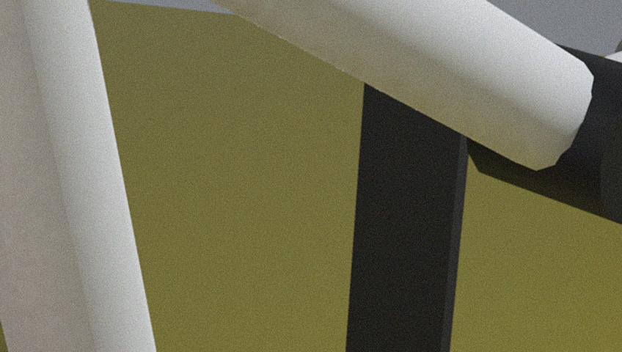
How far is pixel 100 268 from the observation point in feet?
1.911

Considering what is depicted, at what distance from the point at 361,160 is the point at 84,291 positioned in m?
1.418

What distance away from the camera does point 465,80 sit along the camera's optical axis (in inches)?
26.17

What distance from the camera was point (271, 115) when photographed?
4.222 m

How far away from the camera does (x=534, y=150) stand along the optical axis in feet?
2.353

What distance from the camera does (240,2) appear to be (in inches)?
23.45

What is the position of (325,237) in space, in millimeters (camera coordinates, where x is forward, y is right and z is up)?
(3441, 31, -134)

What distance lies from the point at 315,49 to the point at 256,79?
153.72 inches

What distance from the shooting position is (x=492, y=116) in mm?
689

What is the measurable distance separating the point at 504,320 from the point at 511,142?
2.420 metres

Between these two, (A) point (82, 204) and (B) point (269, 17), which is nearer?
(A) point (82, 204)

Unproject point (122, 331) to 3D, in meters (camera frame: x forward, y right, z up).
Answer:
(0.599, -0.072, -0.059)

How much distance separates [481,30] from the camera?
0.663 m

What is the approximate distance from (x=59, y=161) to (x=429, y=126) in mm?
1421

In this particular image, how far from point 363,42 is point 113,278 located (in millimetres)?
137

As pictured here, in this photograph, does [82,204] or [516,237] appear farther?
[516,237]

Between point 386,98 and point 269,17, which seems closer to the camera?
point 269,17

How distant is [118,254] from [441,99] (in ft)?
0.535

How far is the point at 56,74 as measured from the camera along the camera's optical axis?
0.542 meters

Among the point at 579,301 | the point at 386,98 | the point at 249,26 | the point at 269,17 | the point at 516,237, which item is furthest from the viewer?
the point at 249,26

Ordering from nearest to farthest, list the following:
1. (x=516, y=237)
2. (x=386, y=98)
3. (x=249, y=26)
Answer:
1. (x=386, y=98)
2. (x=516, y=237)
3. (x=249, y=26)

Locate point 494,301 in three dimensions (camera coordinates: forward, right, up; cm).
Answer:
(317.1, 36.8, -25.3)

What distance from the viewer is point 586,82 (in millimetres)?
722
